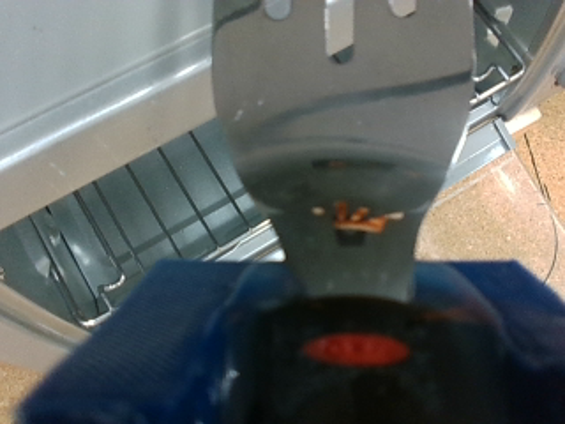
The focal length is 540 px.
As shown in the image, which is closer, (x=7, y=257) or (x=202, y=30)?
(x=202, y=30)

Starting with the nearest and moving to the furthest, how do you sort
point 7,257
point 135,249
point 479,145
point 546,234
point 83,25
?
point 83,25 → point 7,257 → point 135,249 → point 479,145 → point 546,234

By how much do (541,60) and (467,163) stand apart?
0.257ft

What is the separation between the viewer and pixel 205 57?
0.17 metres

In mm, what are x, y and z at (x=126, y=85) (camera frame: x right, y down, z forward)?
(-50, -38, 163)

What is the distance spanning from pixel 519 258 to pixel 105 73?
344 millimetres

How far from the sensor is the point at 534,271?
0.41m

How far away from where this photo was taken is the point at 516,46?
0.30 meters

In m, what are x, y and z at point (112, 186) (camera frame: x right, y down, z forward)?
(-0.090, -0.012, 0.272)

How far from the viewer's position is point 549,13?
27.4 centimetres

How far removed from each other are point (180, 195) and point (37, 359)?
3.84 inches

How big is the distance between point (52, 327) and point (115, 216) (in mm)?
62

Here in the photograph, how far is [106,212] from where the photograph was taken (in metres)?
0.27

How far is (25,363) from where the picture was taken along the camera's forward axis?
0.23 metres

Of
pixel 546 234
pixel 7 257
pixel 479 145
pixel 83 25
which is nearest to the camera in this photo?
pixel 83 25

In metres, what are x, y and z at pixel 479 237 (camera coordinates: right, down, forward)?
(0.143, 0.020, 0.412)

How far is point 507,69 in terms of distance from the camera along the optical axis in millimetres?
311

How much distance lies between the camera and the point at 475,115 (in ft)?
1.11

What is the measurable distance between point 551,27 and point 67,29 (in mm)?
236

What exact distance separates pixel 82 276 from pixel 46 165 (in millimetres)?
118

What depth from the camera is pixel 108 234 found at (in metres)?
0.27

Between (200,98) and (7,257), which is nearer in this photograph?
(200,98)

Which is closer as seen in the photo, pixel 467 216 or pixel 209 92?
pixel 209 92
